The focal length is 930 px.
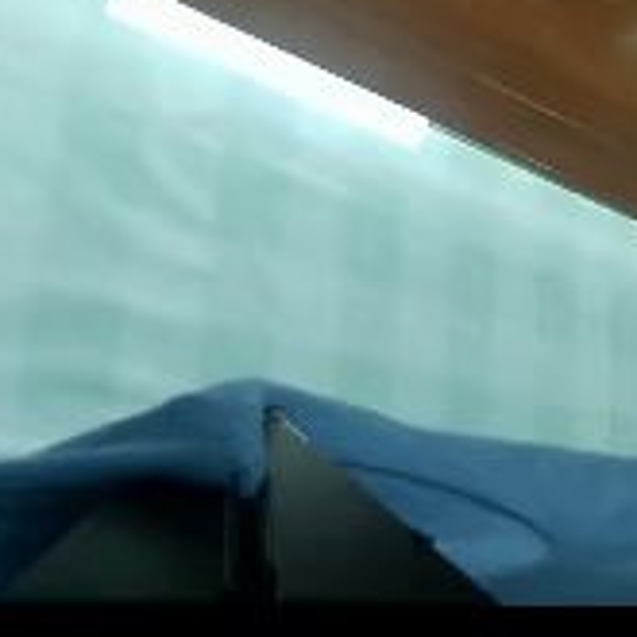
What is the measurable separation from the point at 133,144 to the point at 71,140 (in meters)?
0.028

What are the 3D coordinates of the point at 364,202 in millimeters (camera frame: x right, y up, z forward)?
(23, 57, 461)

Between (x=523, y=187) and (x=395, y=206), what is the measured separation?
0.106m

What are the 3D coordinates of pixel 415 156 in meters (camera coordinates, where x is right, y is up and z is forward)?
(0.050, 0.085, 0.487)

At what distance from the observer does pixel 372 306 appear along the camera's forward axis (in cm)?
45.7

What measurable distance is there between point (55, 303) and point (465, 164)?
258 mm

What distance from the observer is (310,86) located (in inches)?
17.46

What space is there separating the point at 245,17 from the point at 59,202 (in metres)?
0.134

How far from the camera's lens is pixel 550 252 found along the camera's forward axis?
55.4 centimetres

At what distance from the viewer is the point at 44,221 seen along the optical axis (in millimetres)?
346

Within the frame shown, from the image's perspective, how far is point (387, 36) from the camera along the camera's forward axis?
1.576 feet

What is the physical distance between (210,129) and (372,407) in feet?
0.501

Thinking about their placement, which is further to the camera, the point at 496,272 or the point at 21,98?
the point at 496,272

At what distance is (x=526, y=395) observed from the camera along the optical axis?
20.83 inches

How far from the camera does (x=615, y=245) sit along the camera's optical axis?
598mm

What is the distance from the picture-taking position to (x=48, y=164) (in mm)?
349

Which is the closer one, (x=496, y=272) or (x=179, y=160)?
(x=179, y=160)

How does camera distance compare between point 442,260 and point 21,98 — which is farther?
point 442,260

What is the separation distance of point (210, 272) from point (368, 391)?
0.343ft

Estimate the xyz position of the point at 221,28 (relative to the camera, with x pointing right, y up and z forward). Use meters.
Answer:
(-0.043, 0.130, 0.412)

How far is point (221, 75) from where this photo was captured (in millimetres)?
409
